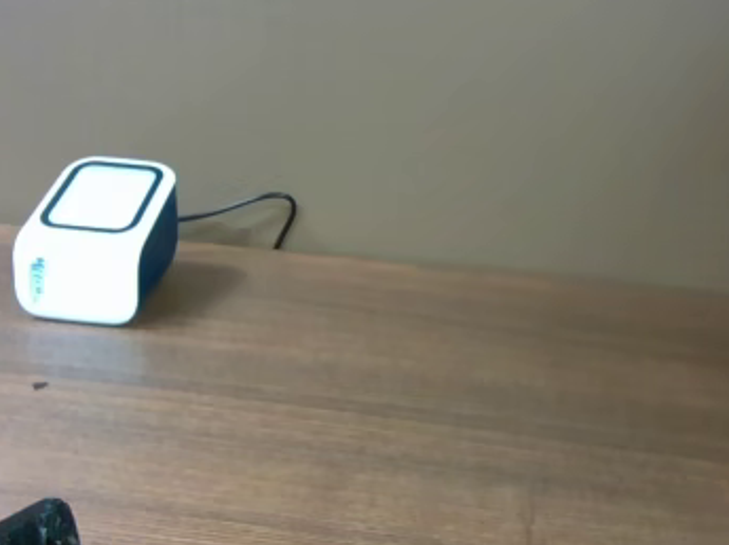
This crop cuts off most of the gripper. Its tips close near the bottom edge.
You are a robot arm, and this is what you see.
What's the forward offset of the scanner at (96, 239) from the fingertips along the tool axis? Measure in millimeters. 370mm
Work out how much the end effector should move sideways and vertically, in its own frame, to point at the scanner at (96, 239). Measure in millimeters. left: 220mm, then down: 99mm
